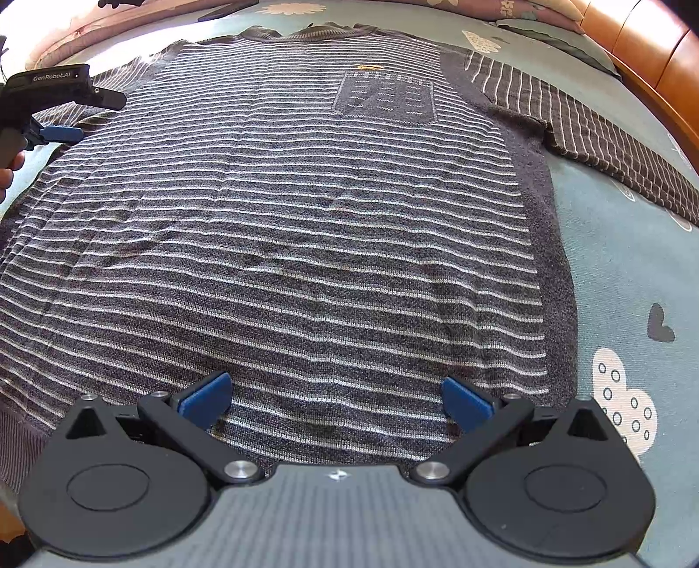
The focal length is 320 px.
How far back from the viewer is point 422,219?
0.187 m

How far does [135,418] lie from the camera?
75 millimetres

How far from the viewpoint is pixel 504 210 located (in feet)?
0.637

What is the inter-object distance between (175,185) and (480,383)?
23.4 cm

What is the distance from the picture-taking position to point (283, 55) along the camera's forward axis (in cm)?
31.6

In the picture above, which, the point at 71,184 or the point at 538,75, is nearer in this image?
the point at 71,184

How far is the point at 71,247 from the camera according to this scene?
182mm

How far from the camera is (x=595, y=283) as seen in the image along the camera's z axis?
0.577ft

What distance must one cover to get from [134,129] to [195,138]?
9.6cm

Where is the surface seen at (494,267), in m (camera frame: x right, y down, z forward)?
(0.091, -0.019, 0.175)

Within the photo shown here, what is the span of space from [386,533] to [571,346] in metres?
0.167

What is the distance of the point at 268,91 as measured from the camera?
0.897 feet

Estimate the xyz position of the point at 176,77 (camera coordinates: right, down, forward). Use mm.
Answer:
(-207, -285, 306)

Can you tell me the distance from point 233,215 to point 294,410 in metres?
0.123

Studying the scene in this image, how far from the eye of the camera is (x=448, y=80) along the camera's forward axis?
0.287m

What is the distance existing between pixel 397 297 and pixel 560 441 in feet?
0.382

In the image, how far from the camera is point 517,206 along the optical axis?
0.195 metres

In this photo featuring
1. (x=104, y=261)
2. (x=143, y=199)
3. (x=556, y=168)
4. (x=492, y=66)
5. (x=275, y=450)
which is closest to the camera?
(x=275, y=450)

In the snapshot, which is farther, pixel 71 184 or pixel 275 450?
pixel 71 184

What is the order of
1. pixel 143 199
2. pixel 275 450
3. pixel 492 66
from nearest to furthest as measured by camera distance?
pixel 275 450, pixel 143 199, pixel 492 66

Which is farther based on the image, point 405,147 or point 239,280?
point 405,147

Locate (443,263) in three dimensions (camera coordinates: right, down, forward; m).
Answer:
(0.057, -0.020, 0.171)

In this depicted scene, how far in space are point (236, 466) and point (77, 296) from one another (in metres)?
0.187
